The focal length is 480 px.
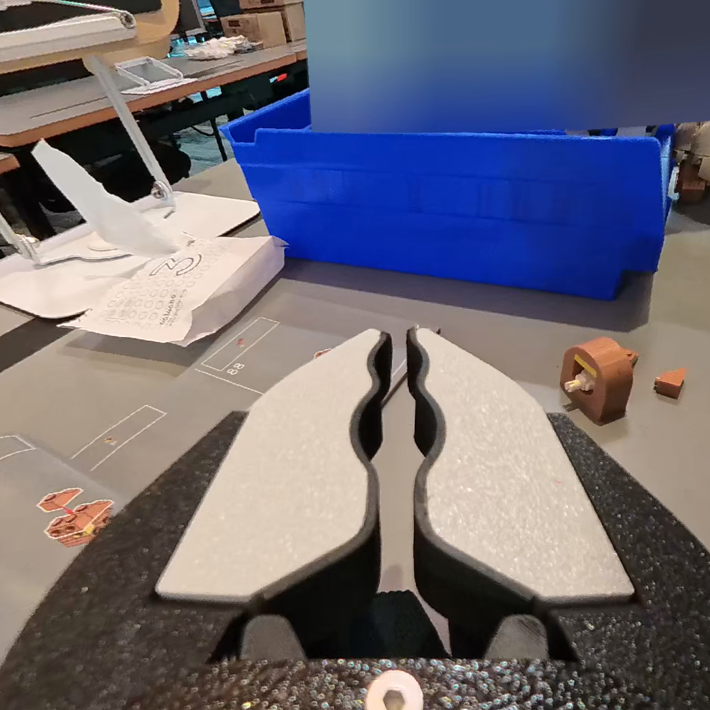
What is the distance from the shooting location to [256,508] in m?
0.07

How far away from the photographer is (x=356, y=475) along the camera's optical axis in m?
0.08

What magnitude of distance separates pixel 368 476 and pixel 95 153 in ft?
6.18

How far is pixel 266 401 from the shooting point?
3.91 inches

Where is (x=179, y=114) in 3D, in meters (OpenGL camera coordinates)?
(-0.640, 0.889, -1.917)

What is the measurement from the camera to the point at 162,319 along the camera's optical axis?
0.33 meters

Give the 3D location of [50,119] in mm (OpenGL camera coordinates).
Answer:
(-879, 680, -1541)

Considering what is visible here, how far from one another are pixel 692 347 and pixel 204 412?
27.4 cm

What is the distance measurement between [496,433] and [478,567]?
1.16 inches

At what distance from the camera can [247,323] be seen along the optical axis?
0.34 meters

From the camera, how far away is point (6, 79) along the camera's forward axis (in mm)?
2035

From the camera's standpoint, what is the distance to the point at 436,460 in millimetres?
82

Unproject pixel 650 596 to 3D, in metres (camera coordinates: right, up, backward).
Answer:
(0.039, -0.032, -0.058)

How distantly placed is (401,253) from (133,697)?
1.061 feet

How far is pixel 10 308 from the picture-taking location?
0.41 metres

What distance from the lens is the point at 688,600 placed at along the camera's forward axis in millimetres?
57
